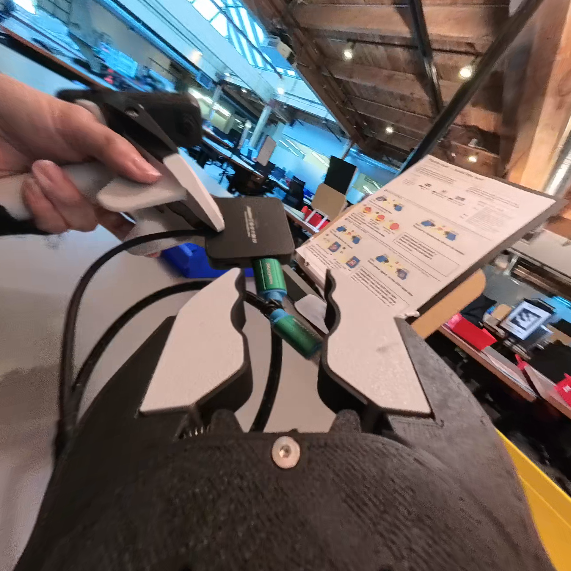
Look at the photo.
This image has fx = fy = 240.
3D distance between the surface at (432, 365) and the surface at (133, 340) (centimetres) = 30
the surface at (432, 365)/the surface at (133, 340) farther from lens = surface at (133, 340)
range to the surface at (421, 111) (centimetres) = 485
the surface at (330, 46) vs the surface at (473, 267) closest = surface at (473, 267)
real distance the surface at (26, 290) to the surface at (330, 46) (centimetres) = 650
